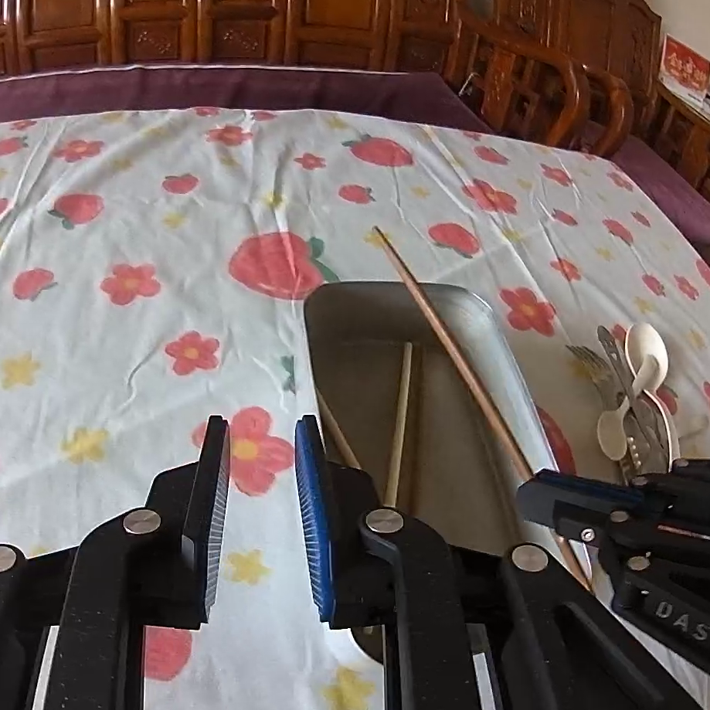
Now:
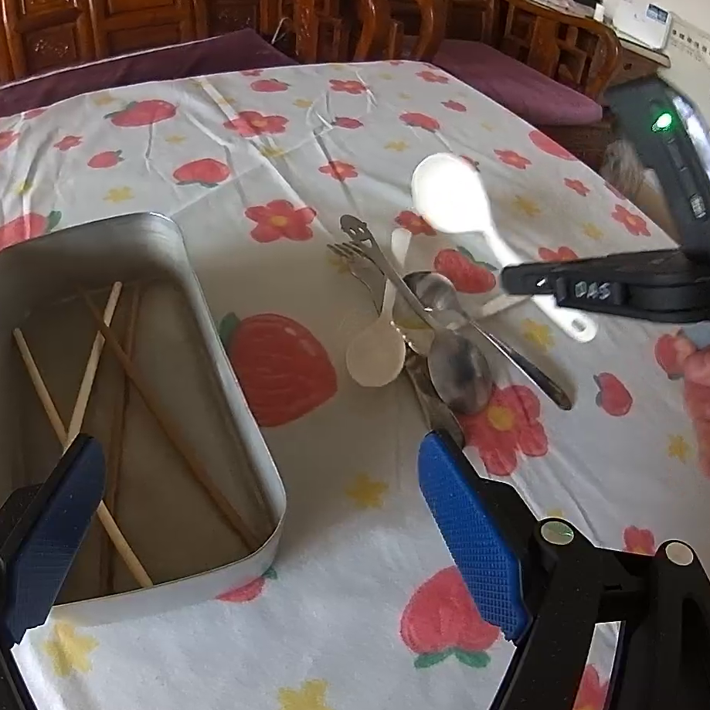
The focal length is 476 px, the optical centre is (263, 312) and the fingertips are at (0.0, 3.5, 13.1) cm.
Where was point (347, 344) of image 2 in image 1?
[584, 443]
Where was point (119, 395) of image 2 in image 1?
[412, 455]
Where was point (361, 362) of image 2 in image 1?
[596, 463]
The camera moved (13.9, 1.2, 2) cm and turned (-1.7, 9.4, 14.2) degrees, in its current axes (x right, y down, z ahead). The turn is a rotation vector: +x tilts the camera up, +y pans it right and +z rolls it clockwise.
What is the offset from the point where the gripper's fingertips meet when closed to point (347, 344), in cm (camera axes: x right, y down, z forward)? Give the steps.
In image 1: (584, 443)
Lens distortion: too large to triangulate
Depth by eye ≈ 28.1 cm
Right of the camera = (x − centre x) × depth / focal length = (347 − 263) × 28.1 / 476 = 5.0 cm
Down from the camera = (y − centre y) × depth / focal length = (344 − 312) × 28.1 / 476 = 1.9 cm
Offset = (right, down, depth) − fingertips = (5.0, 1.9, 28.1) − (0.0, 3.5, 13.1) = (5.0, -1.6, 15.0) cm
Would the fingertips close on that exact spot? no
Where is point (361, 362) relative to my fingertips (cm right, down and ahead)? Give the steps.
In image 1: (596, 463)
Lens distortion: too large to triangulate
Depth by eye ≈ 26.1 cm
Right of the camera = (x − centre x) × depth / focal length = (361 − 263) × 26.1 / 476 = 5.4 cm
Down from the camera = (y − centre y) × depth / focal length = (362 − 312) × 26.1 / 476 = 2.7 cm
Offset = (right, down, depth) − fingertips = (5.4, 2.7, 26.1) − (0.0, 3.5, 13.1) = (5.4, -0.8, 13.0) cm
Would the fingertips close on that exact spot? no
